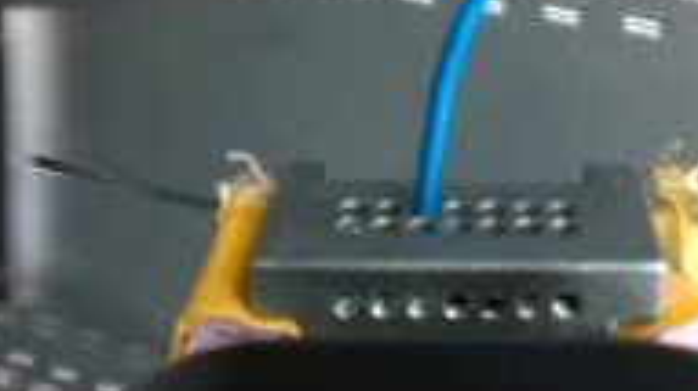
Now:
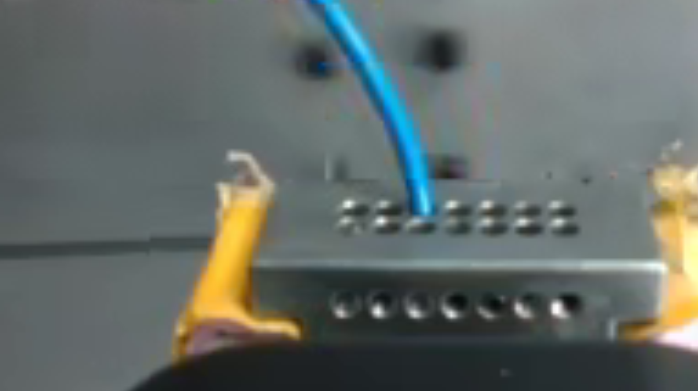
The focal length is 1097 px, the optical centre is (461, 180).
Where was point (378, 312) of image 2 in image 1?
moved
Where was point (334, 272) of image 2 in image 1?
moved
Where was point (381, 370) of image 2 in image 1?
on the gripper
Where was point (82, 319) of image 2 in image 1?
out of view
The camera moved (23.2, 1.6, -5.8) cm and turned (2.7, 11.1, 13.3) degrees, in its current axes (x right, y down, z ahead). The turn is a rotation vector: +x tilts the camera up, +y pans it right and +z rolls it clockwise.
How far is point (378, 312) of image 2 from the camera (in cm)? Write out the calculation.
Match in image 1: it moved, so can't triangulate
Estimated depth ≈ 11.3 cm
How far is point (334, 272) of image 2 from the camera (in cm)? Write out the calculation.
Match in image 1: it moved, so can't triangulate
Estimated depth ≈ 11.0 cm
